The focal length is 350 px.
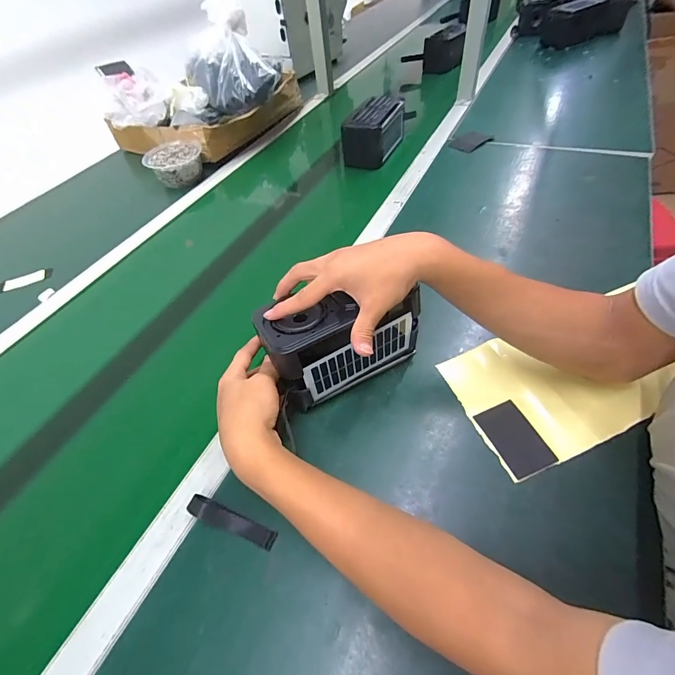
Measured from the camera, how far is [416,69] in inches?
44.49

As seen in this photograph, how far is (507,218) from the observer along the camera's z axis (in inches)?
23.70

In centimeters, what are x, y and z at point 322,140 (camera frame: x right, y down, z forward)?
(-5.5, -72.2, 126.8)

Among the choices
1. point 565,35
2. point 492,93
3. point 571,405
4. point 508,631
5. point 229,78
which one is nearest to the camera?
point 508,631

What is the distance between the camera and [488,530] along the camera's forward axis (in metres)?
0.319

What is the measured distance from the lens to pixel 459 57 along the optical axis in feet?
3.600

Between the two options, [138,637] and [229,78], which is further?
[229,78]

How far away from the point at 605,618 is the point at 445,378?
9.79 inches

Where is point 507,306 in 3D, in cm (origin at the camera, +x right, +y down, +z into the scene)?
(16.4, -3.0, 33.5)

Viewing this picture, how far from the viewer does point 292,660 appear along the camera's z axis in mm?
285

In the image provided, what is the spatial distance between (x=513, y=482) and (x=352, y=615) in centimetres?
19.2

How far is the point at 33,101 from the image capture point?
1.662 m

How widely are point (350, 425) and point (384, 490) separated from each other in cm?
7.7

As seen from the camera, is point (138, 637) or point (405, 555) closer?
point (405, 555)

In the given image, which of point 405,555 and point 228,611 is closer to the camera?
point 405,555

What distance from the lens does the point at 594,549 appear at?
0.304 meters

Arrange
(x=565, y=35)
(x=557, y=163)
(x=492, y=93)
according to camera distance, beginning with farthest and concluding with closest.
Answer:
1. (x=565, y=35)
2. (x=492, y=93)
3. (x=557, y=163)

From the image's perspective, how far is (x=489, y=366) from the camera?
0.424 meters

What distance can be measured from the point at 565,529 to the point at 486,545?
0.074 meters

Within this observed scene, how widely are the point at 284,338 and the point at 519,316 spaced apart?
231 mm

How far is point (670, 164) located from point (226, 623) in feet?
7.669

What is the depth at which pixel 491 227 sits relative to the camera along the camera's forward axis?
0.589 meters

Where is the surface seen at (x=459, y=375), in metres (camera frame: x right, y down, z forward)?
(0.150, 0.047, 0.424)
